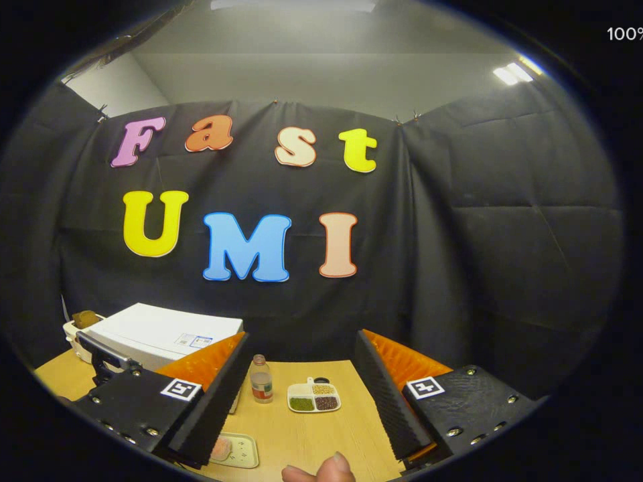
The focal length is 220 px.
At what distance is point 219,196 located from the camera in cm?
77.5

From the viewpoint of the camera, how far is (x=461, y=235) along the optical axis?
29.02 inches

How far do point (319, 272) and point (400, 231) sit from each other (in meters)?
0.424

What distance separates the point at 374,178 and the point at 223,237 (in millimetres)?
742

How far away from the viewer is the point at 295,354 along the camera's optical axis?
0.788 meters

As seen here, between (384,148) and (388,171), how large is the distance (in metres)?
0.174

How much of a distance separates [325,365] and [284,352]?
19.3 cm

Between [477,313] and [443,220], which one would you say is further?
[443,220]

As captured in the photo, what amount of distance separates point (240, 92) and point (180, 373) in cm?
159.1

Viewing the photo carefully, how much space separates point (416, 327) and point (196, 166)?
48.07 inches

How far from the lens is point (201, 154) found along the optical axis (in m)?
0.763

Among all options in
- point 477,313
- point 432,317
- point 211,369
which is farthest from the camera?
point 432,317

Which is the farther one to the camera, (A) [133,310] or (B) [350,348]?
(B) [350,348]

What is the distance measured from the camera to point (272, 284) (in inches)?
31.49

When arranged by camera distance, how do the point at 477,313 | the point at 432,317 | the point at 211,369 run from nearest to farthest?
the point at 211,369
the point at 477,313
the point at 432,317

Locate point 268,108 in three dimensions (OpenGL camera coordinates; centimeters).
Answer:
(-25.2, 76.8, -87.9)

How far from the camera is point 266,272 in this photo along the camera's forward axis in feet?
2.618

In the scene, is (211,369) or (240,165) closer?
(211,369)

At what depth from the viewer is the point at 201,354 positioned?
0.322 ft

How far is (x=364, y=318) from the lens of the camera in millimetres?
877

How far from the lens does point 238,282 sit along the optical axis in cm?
76.7

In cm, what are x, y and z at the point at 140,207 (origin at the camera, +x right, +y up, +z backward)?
(-76.8, 17.0, -67.0)

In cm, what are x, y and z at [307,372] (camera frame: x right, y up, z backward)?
(-3.8, -52.9, -63.2)
